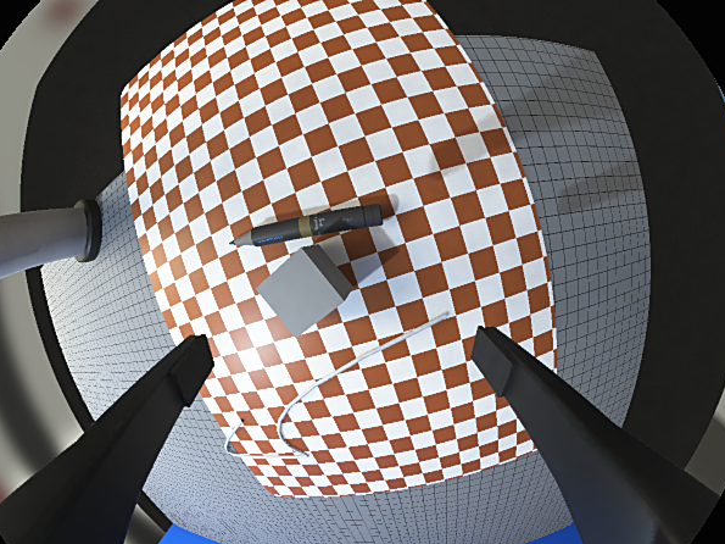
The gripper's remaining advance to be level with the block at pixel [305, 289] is 0.073 m.
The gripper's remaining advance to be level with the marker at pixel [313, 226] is 0.105 m.
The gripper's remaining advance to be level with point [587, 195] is 0.086 m.
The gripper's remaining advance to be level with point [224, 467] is 0.106 m.
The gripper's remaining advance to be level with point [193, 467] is 0.114 m.
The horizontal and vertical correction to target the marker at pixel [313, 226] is 0.018 m to the left and 0.032 m up.
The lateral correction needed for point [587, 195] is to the right.
